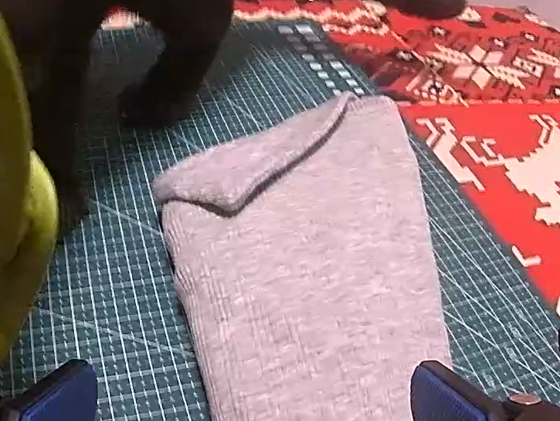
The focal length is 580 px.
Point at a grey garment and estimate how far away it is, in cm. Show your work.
Pixel: (296, 231)
Edge pixels: (197, 354), (440, 295)
Size in pixels = sqrt((440 - 197)^2 + (354 - 295)^2) = 250 px
Physical size ≈ 10.3 cm
Depth = focal length * physical size / size in pixels = 580 * 10.3 / 250 = 23.9 cm
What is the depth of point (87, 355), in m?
0.239
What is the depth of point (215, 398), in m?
0.205
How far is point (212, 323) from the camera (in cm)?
22.4
